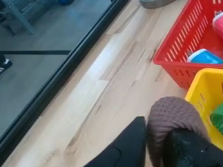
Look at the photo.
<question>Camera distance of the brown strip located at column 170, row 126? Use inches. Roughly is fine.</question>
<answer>3 inches</answer>
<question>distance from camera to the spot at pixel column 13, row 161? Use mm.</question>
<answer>326 millimeters</answer>
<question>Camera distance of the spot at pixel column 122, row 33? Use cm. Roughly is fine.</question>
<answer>42 centimeters</answer>
